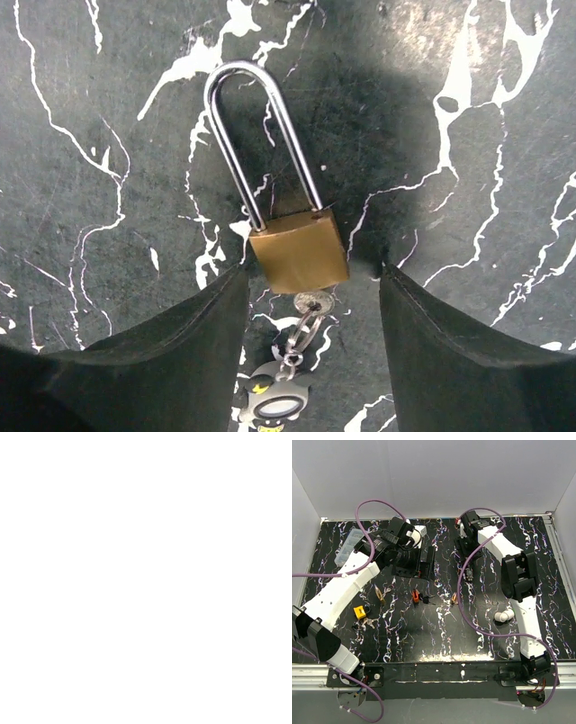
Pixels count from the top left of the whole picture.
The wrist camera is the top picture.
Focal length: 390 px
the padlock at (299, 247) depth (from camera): 13.3 centimeters
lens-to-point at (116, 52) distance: 12.1 centimeters
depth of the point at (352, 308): 16.0 centimeters
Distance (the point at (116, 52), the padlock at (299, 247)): 8.2 centimeters
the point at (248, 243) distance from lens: 15.0 centimeters
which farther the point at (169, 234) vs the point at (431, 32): the point at (169, 234)
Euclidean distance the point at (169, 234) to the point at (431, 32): 11.3 centimeters
